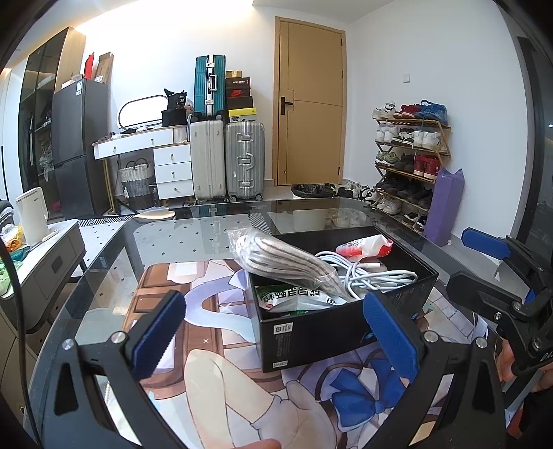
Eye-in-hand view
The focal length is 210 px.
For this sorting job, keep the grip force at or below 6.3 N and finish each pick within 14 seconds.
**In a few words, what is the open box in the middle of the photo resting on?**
A shiny table with a printed pattern

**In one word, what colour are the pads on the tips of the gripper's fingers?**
Blue

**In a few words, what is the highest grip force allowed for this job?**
6.3 N

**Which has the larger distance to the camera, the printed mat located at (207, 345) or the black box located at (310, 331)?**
Looks like the printed mat.

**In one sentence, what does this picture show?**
An open black box holding packets and a bundled white cable sits on a patterned table in a room, with gripper fingers at the edges and suitcases, a door and a shoe rack behind.

